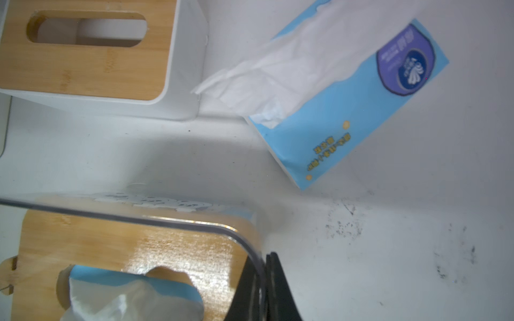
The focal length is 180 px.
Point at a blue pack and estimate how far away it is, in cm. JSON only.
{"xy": [316, 136], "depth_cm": 12.3}
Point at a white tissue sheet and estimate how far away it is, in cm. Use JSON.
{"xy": [290, 86], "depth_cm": 8.5}
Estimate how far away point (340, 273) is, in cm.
17.3
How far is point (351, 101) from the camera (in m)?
0.120
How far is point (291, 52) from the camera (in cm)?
7.2
